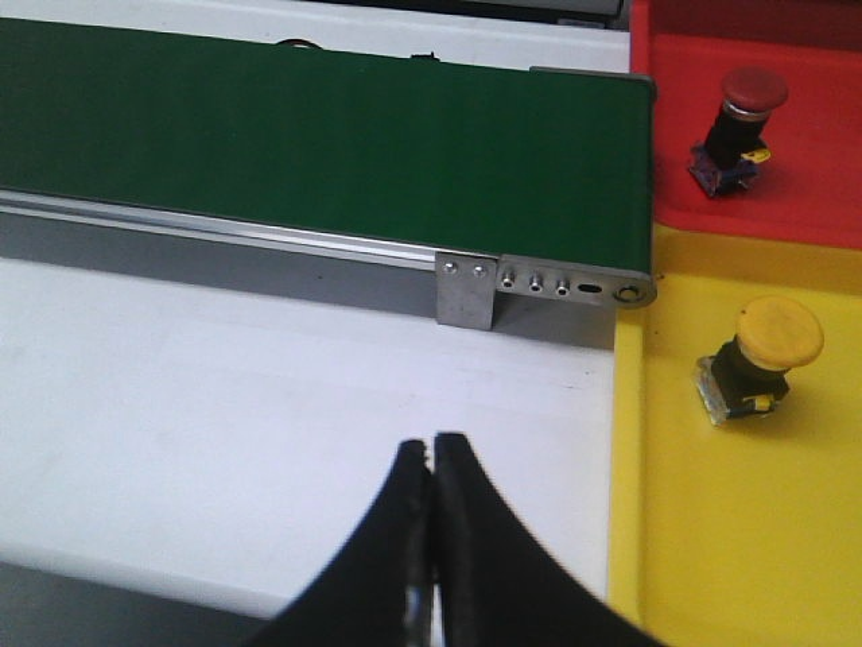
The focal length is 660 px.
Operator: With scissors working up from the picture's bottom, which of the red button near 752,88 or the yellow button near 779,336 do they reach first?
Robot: the yellow button
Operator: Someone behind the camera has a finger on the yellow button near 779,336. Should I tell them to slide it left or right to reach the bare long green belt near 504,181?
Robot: left
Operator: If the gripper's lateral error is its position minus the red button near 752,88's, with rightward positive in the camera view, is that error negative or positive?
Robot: negative
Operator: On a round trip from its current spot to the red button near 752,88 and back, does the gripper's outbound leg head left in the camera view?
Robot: no
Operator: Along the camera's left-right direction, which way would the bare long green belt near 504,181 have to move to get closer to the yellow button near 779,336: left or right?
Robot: right
